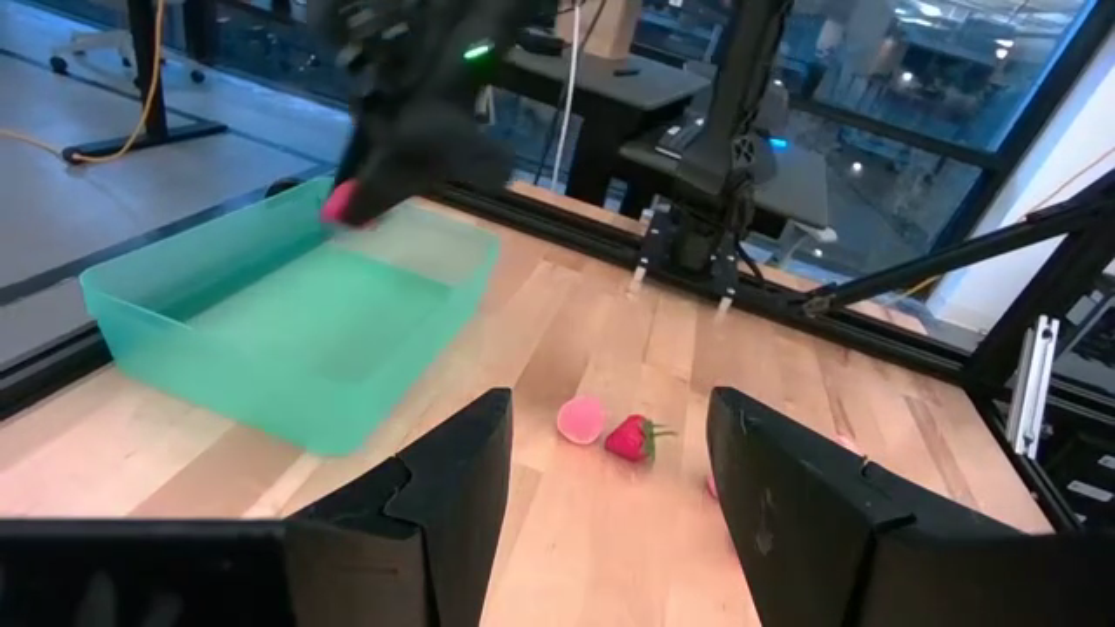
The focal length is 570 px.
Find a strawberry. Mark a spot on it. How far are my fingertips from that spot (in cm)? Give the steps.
Where the fingertips would meet: pixel (614, 419), depth ≈ 11.0 cm
Strawberry: pixel (629, 443), depth ≈ 40.5 cm
Ahead = object depth - fingertip depth = 40.5 - 11.0 = 29.5 cm
Right of the fingertips ≈ 3.8 cm
Down from the fingertips ≈ 6.9 cm
Distance = √(ahead² + right² + down²) = √(29.5² + 3.8² + 6.9²) = 30.5 cm
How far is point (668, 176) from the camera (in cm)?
92.3
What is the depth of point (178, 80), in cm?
333.9
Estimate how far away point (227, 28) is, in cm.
340.8
